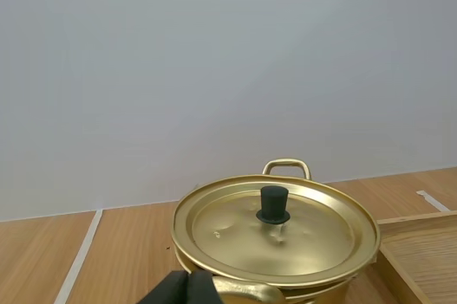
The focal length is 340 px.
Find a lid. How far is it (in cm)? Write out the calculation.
Pixel: (290, 232)
Endpoints: (180, 203), (379, 239)
Size in the image = sqrt((379 - 180)**2 + (239 - 203)**2) = 202 px
True size ~ 17.3 cm
Depth = focal length * true size / size in the image = 340 * 17.3 / 202 = 29.1 cm
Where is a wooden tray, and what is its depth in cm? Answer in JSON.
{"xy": [437, 263], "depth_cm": 31.8}
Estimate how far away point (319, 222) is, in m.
0.282
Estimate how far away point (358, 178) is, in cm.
50.8
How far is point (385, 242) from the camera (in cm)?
35.5
